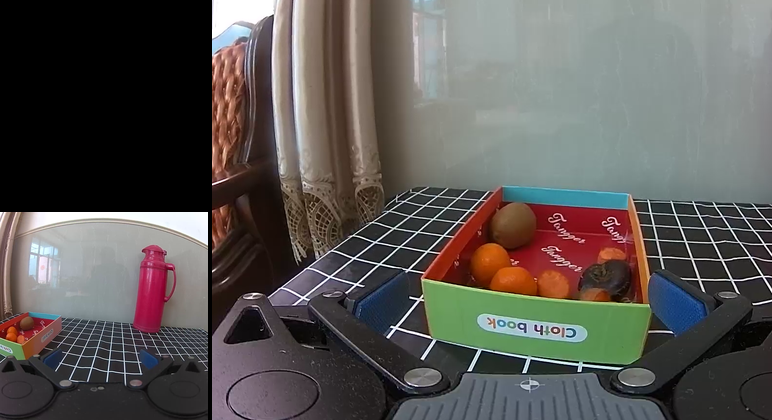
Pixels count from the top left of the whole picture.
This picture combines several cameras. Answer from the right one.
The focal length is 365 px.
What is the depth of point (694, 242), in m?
0.44
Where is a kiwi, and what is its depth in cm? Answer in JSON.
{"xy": [513, 224], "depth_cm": 41.2}
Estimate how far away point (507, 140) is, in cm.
66.3
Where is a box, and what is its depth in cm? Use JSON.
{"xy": [538, 330], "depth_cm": 24.2}
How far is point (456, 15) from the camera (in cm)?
62.0
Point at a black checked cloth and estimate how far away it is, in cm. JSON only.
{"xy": [725, 253], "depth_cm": 40.3}
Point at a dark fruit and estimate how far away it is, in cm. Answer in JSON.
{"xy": [605, 277], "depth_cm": 31.3}
